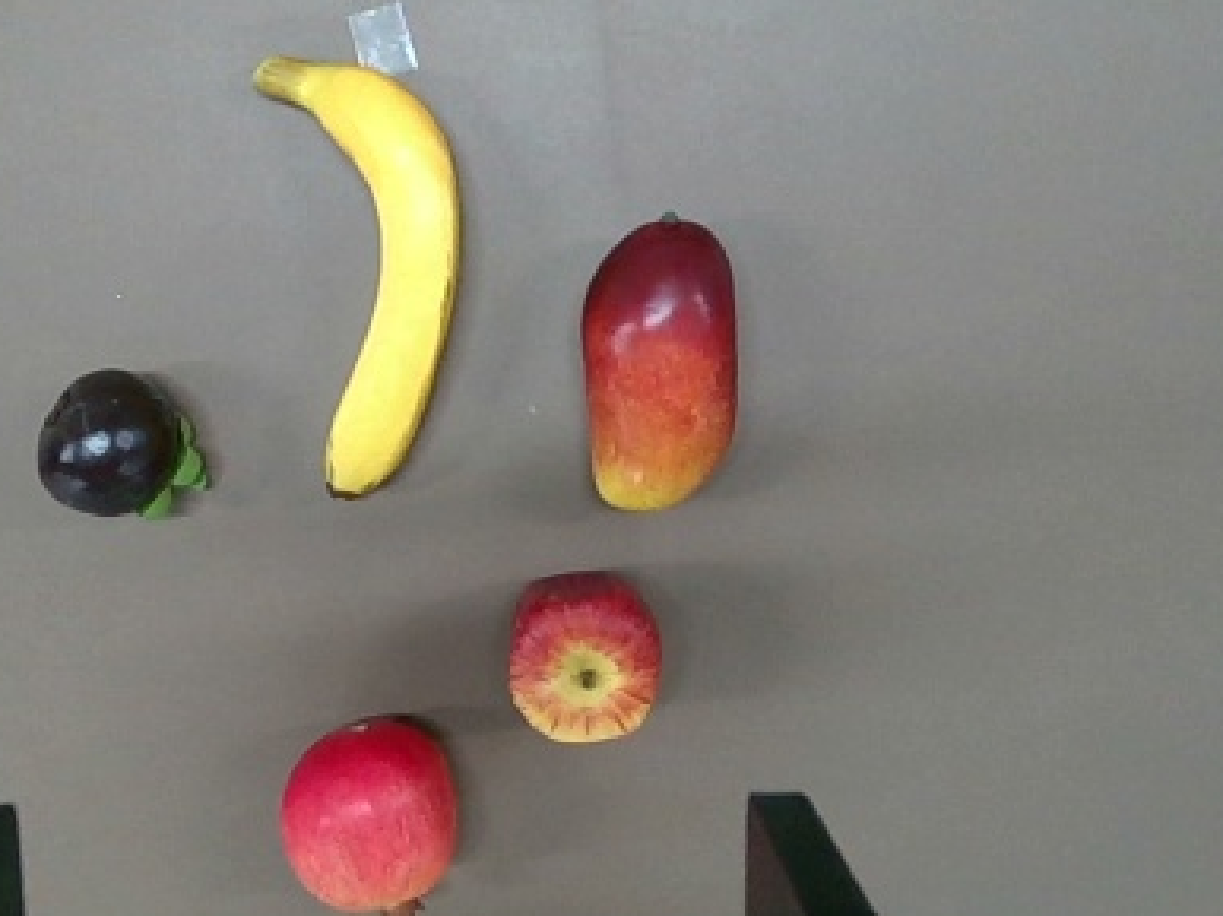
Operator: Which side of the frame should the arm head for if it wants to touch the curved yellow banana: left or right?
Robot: left
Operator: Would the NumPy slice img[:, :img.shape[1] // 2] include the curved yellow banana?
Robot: yes
